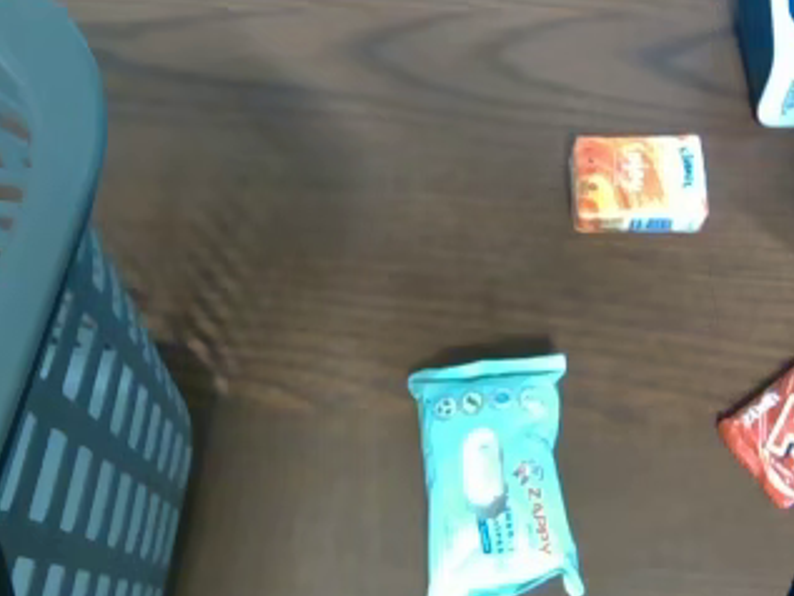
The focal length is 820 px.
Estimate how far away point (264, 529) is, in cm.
43.5
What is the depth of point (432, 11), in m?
0.570
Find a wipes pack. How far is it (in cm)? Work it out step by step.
Location: (502, 547)
Edges: (430, 493), (557, 483)
Size in the image = √((557 − 430)² + (493 − 483)²) = 127 px
True size ≈ 6.4 cm
Distance = focal length × true size ÷ size in the image = 820 × 6.4 ÷ 127 = 41.3 cm
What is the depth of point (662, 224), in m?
0.474
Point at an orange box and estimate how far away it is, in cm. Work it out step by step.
Location: (634, 171)
Edges: (572, 184), (705, 184)
Size in the image = 705 − 572 = 133 px
True size ≈ 7.6 cm
Distance = focal length × true size ÷ size in the image = 820 × 7.6 ÷ 133 = 46.9 cm
